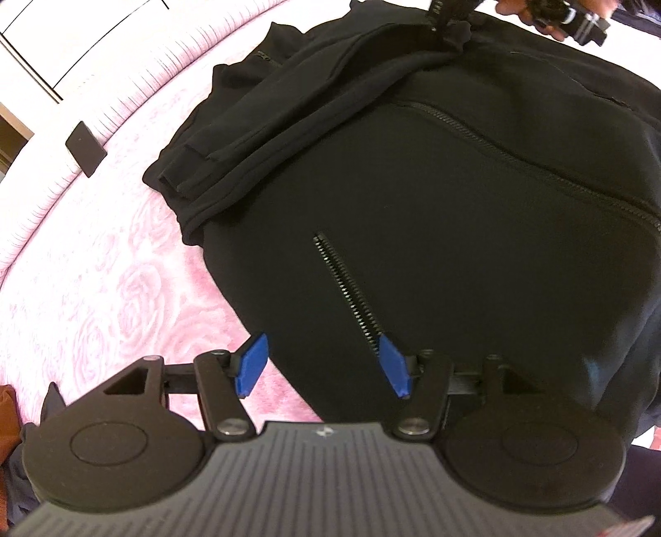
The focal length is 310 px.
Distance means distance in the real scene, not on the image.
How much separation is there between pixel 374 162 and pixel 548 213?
14.3 cm

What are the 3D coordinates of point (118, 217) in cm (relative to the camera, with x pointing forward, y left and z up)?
(37.1, 30.7, 8.4)

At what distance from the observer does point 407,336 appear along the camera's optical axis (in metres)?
0.179

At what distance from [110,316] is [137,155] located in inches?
12.11

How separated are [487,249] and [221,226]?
216 mm

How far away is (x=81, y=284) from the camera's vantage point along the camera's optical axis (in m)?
0.349

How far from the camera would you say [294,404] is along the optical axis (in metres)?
0.187

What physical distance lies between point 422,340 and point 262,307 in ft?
0.374

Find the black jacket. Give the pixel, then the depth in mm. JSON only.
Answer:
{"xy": [434, 198], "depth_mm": 208}

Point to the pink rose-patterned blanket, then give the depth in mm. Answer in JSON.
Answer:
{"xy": [103, 298], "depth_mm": 310}

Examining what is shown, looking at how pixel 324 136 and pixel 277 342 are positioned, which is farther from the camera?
pixel 324 136

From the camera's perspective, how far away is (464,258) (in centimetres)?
18.4

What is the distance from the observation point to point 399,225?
0.209 m

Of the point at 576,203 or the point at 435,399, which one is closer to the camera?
the point at 435,399

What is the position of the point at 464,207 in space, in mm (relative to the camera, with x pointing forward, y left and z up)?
(197, -97, 48)

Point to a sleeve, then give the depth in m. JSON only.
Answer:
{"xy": [264, 123], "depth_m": 0.281}

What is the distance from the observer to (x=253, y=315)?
221mm

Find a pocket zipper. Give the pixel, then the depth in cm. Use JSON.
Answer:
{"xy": [342, 284], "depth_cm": 20.6}

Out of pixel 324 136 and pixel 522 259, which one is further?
pixel 324 136

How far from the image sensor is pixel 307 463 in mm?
52

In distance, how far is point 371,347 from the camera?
18.2 cm
